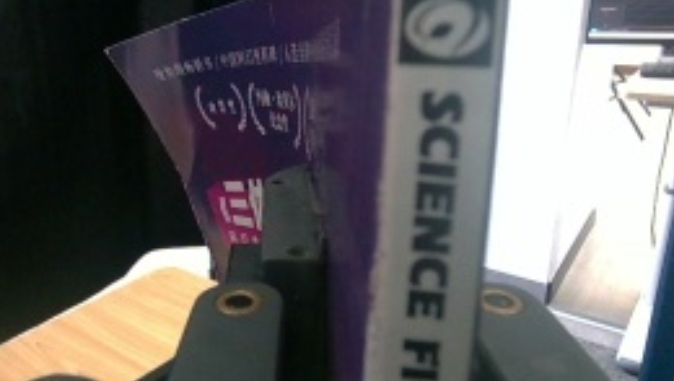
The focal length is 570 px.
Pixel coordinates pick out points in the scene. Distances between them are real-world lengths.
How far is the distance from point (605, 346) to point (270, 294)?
5.833 ft

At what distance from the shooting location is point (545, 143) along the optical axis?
177.4cm

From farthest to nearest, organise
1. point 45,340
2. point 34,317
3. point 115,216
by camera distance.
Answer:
1. point 115,216
2. point 34,317
3. point 45,340

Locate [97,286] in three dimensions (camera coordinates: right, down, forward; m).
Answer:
(-0.665, 0.266, 1.511)

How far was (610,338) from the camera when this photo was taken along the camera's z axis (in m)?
1.671

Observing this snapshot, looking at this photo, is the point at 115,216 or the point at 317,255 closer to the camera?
the point at 317,255

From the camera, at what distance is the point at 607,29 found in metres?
1.631

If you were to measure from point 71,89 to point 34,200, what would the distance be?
0.283 meters

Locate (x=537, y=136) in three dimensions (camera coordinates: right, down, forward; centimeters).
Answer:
(60.8, -16.7, 177.8)

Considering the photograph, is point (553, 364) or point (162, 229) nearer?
point (553, 364)

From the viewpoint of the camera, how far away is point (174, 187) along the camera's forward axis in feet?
5.436

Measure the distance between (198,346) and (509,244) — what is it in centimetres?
193.3

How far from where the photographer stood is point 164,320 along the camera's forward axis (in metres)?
0.607

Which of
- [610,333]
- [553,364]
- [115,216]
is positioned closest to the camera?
[553,364]

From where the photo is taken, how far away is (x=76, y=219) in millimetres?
1400

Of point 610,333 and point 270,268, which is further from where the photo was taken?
point 610,333

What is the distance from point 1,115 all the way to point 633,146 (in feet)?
10.736

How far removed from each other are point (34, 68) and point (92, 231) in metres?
0.455

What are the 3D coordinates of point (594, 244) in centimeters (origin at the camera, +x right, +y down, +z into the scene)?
(97.7, 20.7, 224.8)

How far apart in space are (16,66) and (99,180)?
1.217 ft

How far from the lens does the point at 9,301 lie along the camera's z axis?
4.211 ft

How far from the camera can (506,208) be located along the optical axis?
6.173 feet

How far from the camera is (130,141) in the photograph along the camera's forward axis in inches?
59.62
